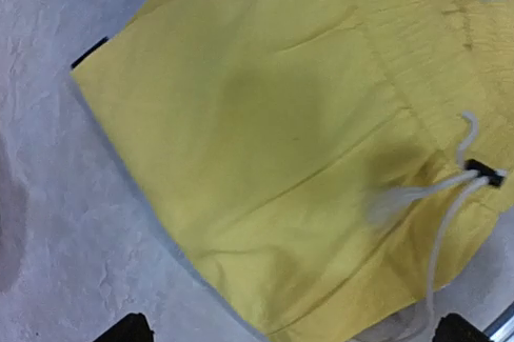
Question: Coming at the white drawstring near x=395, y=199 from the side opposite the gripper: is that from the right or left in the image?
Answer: Right.

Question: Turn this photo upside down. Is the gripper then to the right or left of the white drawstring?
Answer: Right.

